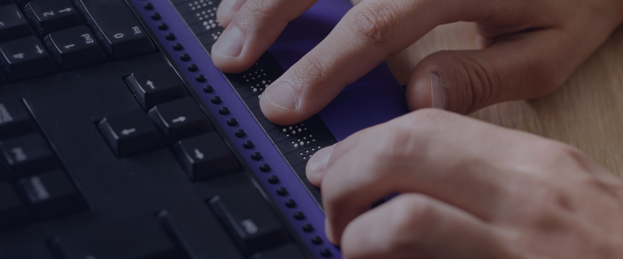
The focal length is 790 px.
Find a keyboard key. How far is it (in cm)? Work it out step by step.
Location: (249, 220)
Endpoints: (218, 195), (280, 244)
Span in the image = sqrt((280 - 218)**2 + (244 - 195)**2) = 79 px
Actual span ~ 2.5 cm
Depth = focal length * actual span / span in the image = 790 * 2.5 / 79 = 25.0 cm
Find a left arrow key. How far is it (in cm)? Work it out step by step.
Location: (130, 133)
Endpoints: (98, 127), (163, 140)
Span in the image = sqrt((163 - 98)**2 + (140 - 127)**2) = 66 px
Actual span ~ 2.2 cm
Depth = focal length * actual span / span in the image = 790 * 2.2 / 66 = 26.3 cm
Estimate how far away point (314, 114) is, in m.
0.297
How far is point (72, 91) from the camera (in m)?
0.269
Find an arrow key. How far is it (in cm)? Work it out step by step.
Location: (205, 156)
Endpoints: (173, 150), (239, 164)
Span in the image = sqrt((239 - 173)**2 + (164 - 150)**2) = 67 px
Actual span ~ 2.2 cm
Depth = focal length * actual span / span in the image = 790 * 2.2 / 67 = 25.9 cm
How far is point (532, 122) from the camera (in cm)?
33.9
